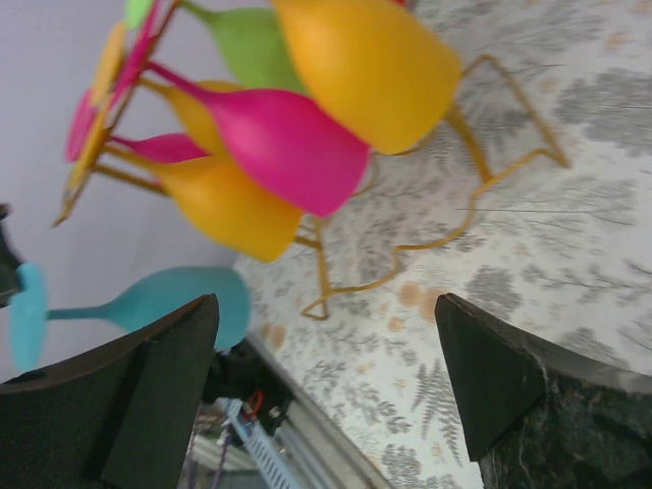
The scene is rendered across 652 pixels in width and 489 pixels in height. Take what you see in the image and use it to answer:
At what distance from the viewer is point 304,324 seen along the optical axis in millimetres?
584

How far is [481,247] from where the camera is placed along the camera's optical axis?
0.40 metres

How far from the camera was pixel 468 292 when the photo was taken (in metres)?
0.40

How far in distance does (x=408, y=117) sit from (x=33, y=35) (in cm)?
67.8

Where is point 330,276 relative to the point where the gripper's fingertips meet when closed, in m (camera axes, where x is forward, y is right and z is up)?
(0.425, 0.002, -0.021)

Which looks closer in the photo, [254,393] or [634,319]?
[634,319]

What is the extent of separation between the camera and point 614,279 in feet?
1.00

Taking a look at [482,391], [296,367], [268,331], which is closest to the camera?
[482,391]

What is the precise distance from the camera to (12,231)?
66.4 cm

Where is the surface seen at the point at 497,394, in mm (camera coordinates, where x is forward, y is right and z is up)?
(95, 40, -35)

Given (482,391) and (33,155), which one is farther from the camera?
(33,155)

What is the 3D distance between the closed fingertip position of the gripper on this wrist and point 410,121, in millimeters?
150

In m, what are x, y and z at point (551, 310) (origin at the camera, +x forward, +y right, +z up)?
(0.332, 0.187, -0.051)

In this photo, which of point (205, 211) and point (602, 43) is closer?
point (205, 211)

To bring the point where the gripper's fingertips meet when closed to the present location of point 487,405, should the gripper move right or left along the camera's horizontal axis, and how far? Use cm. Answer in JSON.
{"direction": "right", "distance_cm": 4.1}

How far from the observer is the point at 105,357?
0.282 ft

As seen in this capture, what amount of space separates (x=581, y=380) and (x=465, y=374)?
53 mm

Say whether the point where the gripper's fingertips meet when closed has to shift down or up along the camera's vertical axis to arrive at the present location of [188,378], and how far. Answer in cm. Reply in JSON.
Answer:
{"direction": "down", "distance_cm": 1.9}

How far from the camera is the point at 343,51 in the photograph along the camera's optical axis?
225 millimetres

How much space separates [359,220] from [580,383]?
0.50 m

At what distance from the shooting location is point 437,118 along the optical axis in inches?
9.89

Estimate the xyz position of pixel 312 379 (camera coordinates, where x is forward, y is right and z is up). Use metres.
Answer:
(0.532, -0.023, -0.174)

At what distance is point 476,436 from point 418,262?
35.7 centimetres

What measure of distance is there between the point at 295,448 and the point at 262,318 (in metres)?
0.23

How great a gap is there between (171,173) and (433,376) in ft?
1.01

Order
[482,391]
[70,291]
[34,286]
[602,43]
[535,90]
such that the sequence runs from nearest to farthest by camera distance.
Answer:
[482,391] → [34,286] → [602,43] → [535,90] → [70,291]

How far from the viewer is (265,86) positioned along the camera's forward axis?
0.35m
